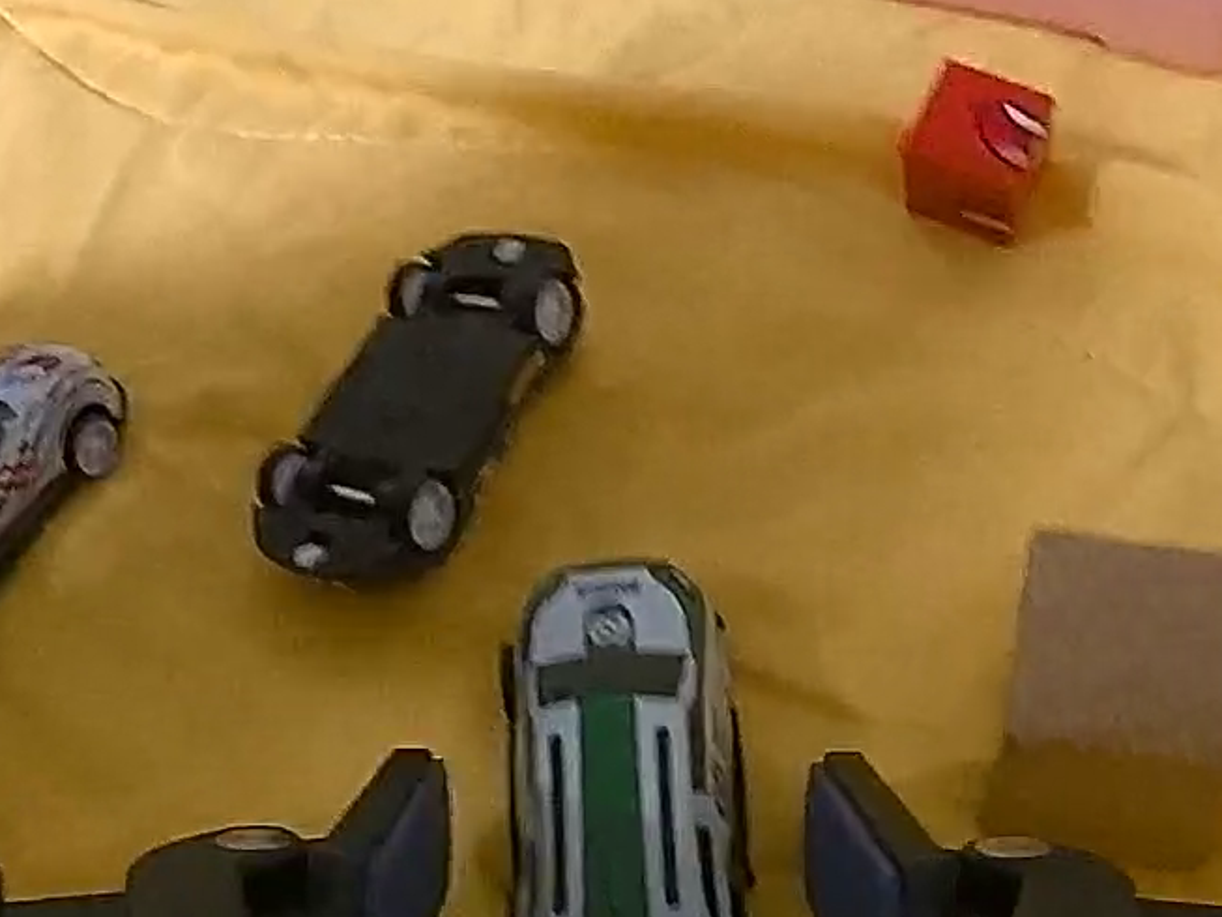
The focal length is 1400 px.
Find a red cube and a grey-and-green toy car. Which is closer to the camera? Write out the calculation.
Red cube: at (975, 146), depth ~ 21.8 cm
Grey-and-green toy car: at (629, 811), depth ~ 15.1 cm
Compare the depths: 15.1 < 21.8
Answer: grey-and-green toy car
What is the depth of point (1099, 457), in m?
0.201
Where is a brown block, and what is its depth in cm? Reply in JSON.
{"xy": [1134, 689], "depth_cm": 14.9}
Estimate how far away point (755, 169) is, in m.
0.247
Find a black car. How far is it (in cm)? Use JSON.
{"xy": [423, 408], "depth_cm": 20.4}
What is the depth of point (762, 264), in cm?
23.3
